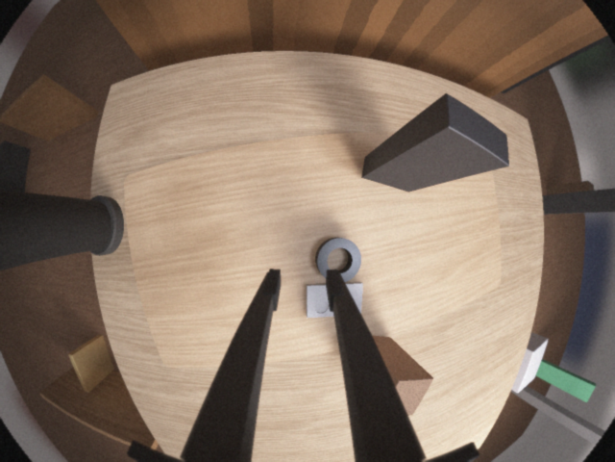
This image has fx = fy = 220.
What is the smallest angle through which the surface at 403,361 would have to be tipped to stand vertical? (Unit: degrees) 0
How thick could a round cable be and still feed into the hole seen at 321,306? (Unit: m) 0.019
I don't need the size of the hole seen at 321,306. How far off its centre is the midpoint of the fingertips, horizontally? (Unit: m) 0.082
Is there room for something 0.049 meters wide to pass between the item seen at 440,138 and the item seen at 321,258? yes
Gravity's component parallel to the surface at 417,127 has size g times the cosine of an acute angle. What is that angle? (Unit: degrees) 0
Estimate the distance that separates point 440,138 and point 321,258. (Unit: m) 0.184
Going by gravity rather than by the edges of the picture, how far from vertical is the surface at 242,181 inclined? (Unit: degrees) 90
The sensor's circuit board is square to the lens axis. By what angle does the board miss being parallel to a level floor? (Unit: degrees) 7
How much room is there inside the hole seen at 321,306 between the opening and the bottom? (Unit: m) 0.003
